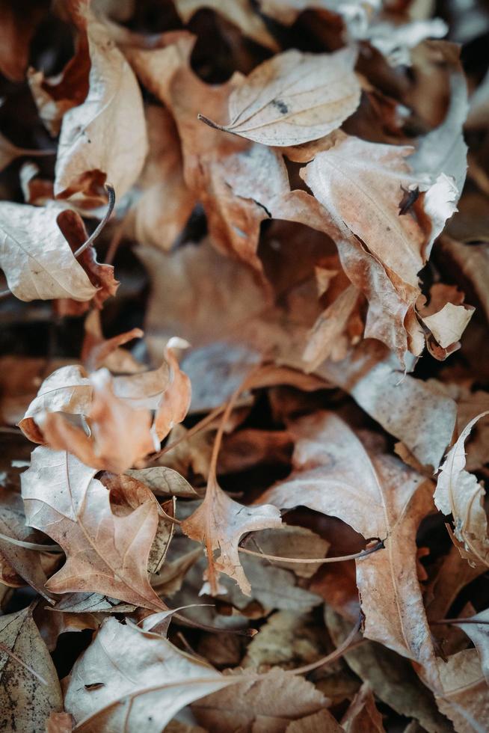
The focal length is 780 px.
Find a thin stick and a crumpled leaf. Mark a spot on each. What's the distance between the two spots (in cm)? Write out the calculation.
Thin stick: pixel (314, 559), depth ≈ 29.6 cm
Crumpled leaf: pixel (369, 517), depth ≈ 30.1 cm
Difference in the image plane ≈ 2.6 cm
Depth difference = 30.1 - 29.6 = 0.5 cm
Total distance = √(difference in the image plane² + depth difference²) = √(2.6² + 0.5²) = 2.6 cm
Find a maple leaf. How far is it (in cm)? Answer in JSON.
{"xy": [90, 529], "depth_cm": 28.7}
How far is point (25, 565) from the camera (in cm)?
29.8
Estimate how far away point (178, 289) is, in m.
0.387
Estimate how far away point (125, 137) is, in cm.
34.2
